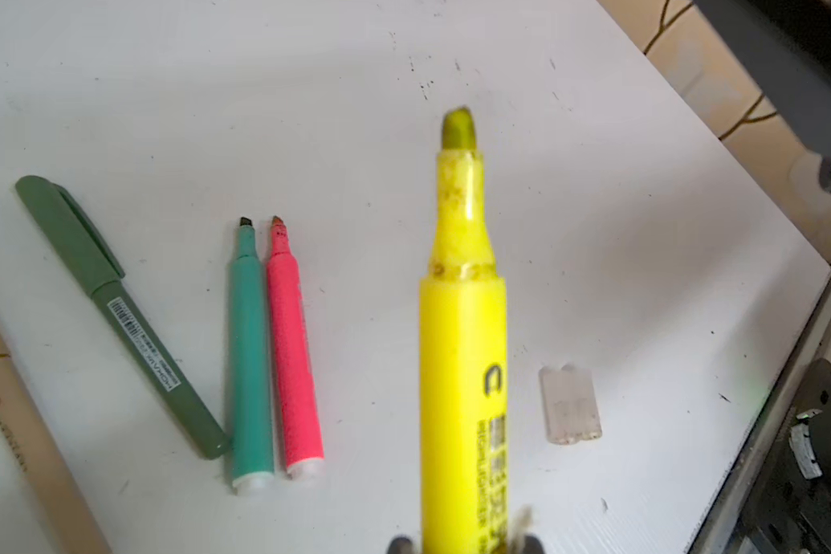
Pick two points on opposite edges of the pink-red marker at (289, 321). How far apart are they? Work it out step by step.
Real span ≈ 11.8 cm
Opposite edges: (279, 217), (305, 477)
Apparent span = √((305 − 279)² + (477 − 217)²) = 261 px
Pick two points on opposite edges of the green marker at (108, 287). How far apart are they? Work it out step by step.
Real span ≈ 13.7 cm
Opposite edges: (30, 176), (224, 452)
Apparent span = √((224 − 30)² + (452 − 176)²) = 337 px
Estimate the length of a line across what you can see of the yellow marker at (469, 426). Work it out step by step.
Real span ≈ 1.2 cm
Opposite edges: (421, 427), (504, 426)
Apparent span = √((504 − 421)² + (427 − 426)²) = 83 px
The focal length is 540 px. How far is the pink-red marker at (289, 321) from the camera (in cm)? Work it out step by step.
Distance = focal length × real span ÷ apparent span = 540 × 11.8 ÷ 261 = 24.4 cm
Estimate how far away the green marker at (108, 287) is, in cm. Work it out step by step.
Distance = focal length × real span ÷ apparent span = 540 × 13.7 ÷ 337 = 22.0 cm
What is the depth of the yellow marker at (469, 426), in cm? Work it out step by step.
Distance = focal length × real span ÷ apparent span = 540 × 1.2 ÷ 83 = 7.8 cm
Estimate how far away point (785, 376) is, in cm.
42.0
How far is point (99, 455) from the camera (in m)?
0.197
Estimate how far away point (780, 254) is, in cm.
51.7
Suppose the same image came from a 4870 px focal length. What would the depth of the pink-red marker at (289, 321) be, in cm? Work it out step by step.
Distance = focal length × real span ÷ apparent span = 4870 × 11.8 ÷ 261 = 220.2 cm
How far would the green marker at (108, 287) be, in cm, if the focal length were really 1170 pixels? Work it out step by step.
Distance = focal length × real span ÷ apparent span = 1170 × 13.7 ÷ 337 = 47.6 cm
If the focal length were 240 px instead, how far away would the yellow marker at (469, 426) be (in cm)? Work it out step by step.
Distance = focal length × real span ÷ apparent span = 240 × 1.2 ÷ 83 = 3.5 cm
